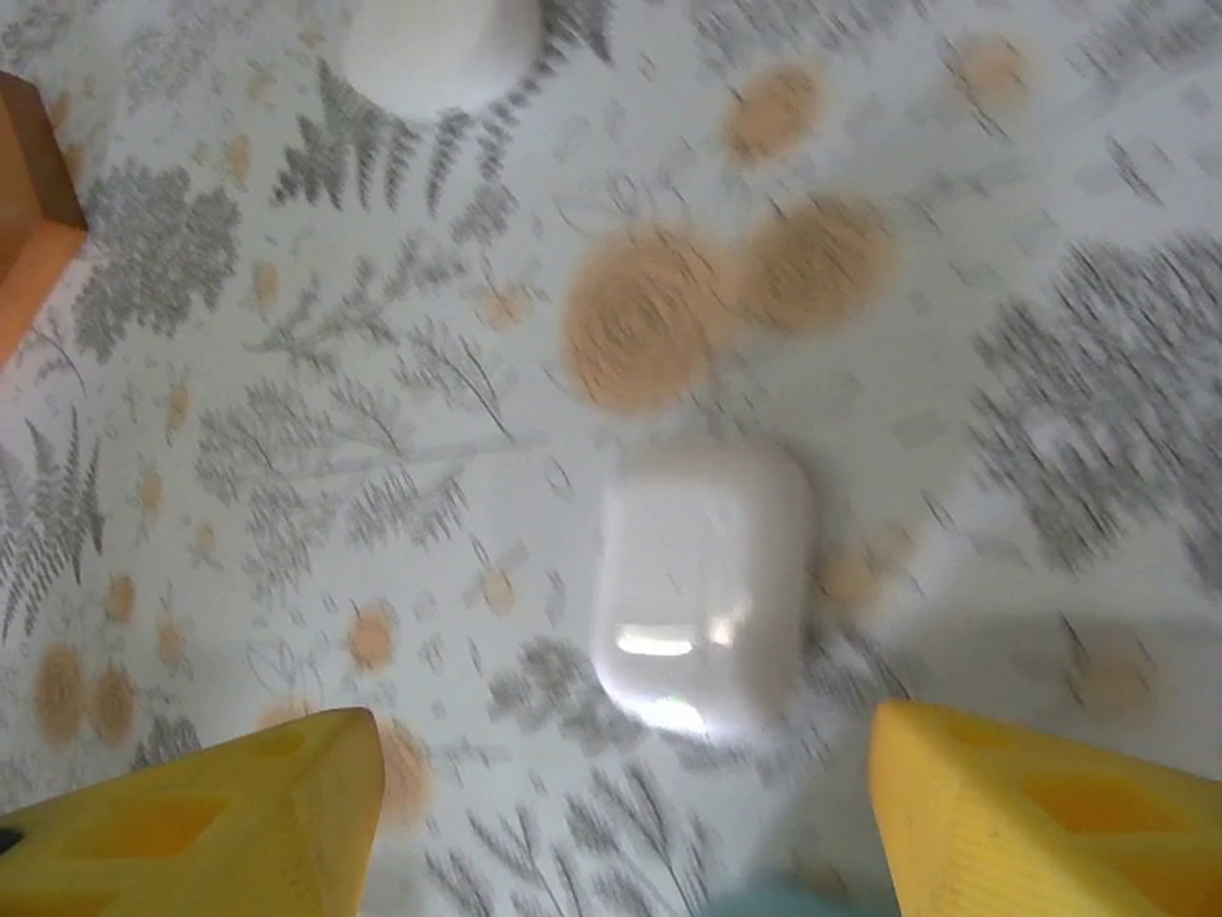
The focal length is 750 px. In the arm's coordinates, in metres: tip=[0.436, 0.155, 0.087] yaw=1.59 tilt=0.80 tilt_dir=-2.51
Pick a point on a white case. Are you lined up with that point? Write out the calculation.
White case: at (701, 583)
Going straight down, the gripper lands at: (770, 693)
Gap right in the picture: about -0.011 m
Gap up in the picture: about 0.021 m
Picture right, in the arm's axes = (cos(yaw), sin(yaw)) = (cos(1.59), sin(1.59)) = (-0.019, 1.000)
Picture up, in the arm's axes = (-sin(yaw), cos(yaw)) = (-1.000, -0.019)
Move = gap right * picture right + gap up * picture up = -0.011 * (-0.019, 1.000) + 0.021 * (-1.000, -0.019) = (-0.021, -0.011) m
Target = tip + move = (0.436, 0.155) + (-0.021, -0.011) = (0.415, 0.144) m
Distance to move = sqrt((-0.021)^2 + (-0.011)^2) = 0.024 m
Lined up (within 0.02 m)? 0.024 >= 0.02, so no
